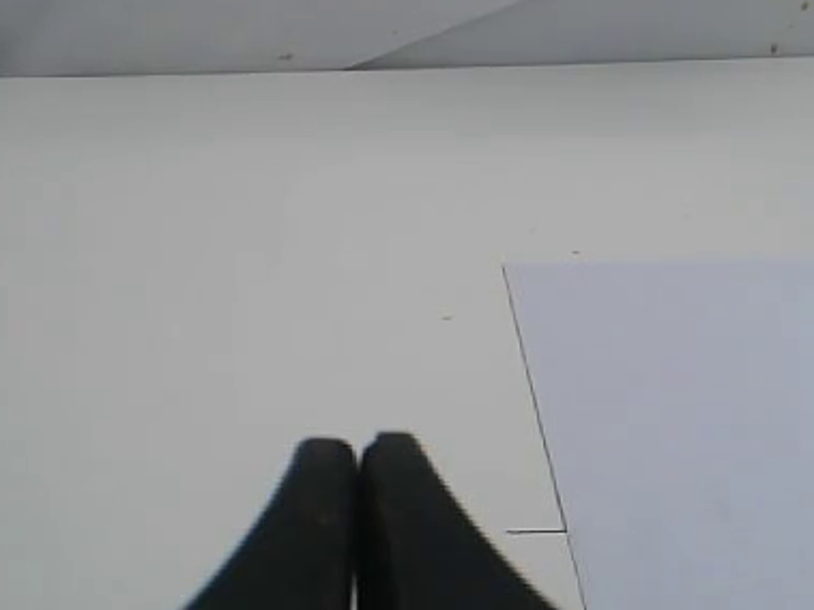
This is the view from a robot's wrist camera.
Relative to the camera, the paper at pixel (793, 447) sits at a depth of 391 mm.
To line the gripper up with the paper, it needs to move 162 mm right.
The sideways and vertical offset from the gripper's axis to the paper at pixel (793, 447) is 162 mm right and 126 mm down.
